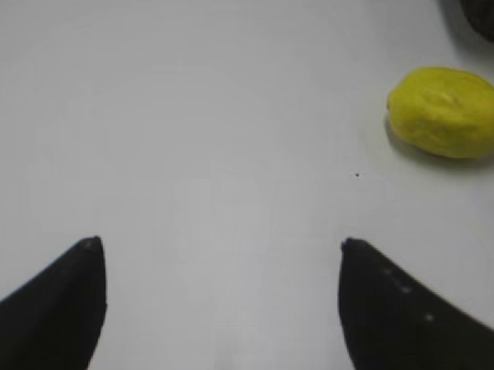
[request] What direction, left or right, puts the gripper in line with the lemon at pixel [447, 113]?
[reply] right
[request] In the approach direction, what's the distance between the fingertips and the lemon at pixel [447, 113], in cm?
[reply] ~19.4 cm
